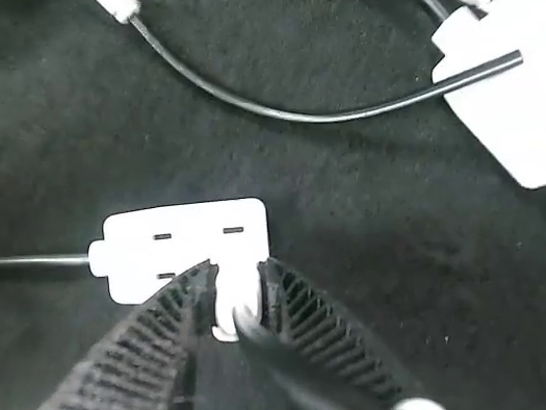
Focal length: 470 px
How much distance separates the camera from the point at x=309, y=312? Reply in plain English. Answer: Around 11.3 cm.
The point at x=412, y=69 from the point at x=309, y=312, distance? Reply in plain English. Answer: approx 8.8 cm
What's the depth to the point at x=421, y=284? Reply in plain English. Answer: Its depth is about 15.2 cm.
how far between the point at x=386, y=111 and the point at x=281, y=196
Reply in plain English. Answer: 4.3 cm or so.
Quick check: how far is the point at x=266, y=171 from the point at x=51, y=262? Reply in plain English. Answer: My estimate is 7.9 cm.
